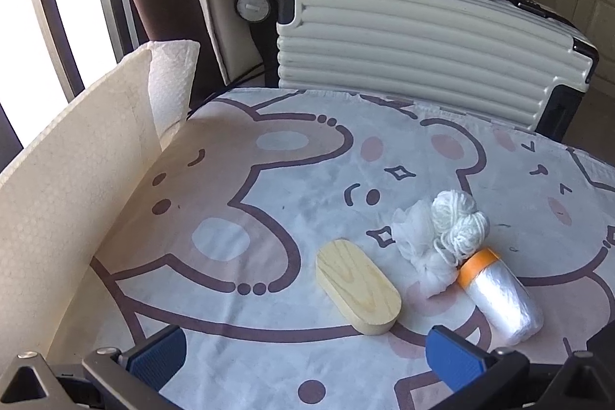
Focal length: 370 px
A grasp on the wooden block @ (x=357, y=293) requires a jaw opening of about 4.9 centimeters.
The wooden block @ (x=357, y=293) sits 29.7 centimeters from the camera.
